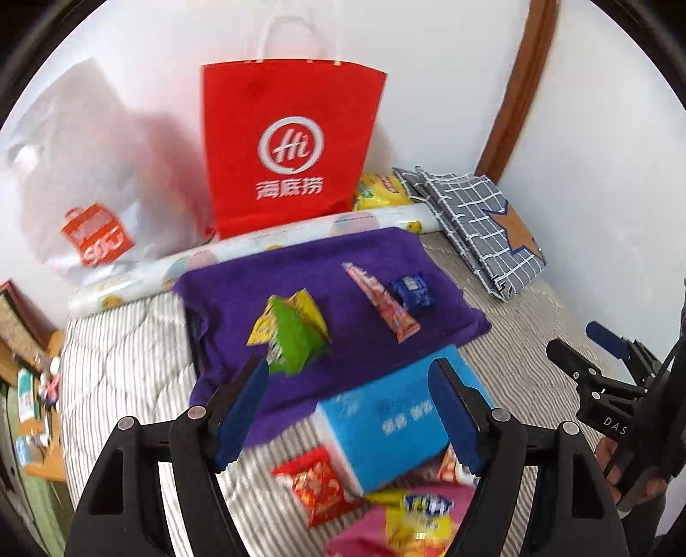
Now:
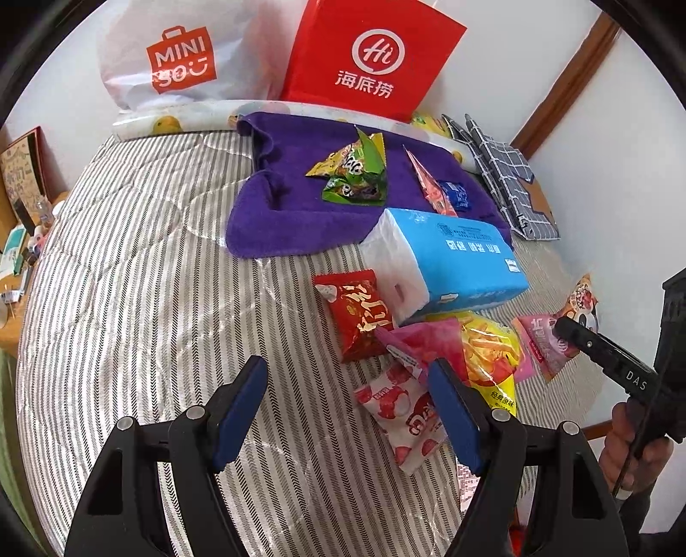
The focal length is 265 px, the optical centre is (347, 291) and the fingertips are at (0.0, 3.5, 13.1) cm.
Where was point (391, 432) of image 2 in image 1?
out of view
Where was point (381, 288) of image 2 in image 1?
[334, 464]
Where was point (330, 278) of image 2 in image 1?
[286, 468]
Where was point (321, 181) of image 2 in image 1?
[263, 347]
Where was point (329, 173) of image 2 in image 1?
[267, 342]
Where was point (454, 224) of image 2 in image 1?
[395, 388]
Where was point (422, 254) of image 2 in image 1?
[354, 455]
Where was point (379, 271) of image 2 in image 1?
[329, 452]
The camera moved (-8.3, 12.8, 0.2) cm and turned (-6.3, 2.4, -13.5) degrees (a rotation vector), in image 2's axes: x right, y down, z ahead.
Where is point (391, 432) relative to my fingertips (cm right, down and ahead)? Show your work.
Same point in image 1: out of view, so can't triangulate
Depth by eye ≈ 15.7 cm
Right of the camera ≈ 2.9 cm
Down from the camera ≈ 9.4 cm
From the fingertips = (right, down, depth) - fingertips = (2.9, 9.4, 15.7) - (0.0, 3.5, 13.1) = (2.9, 5.9, 2.6) cm
Is that point where the fingertips would close? no
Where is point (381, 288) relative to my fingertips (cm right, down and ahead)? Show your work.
Same point in image 1: (334, 464)
Lens distortion: too large to triangulate
Depth by eye ≈ 21.9 cm
Right of the camera = (x - centre x) · depth / focal length = (381 - 347) · 21.9 / 265 = 2.8 cm
Down from the camera = (y - centre y) · depth / focal length = (288 - 291) · 21.9 / 265 = -0.2 cm
From the fingertips = (right, down, depth) - fingertips = (2.8, -0.2, 21.9) - (0.0, 3.5, 13.1) = (2.8, -3.7, 8.8) cm
Is that point where the fingertips would close? no
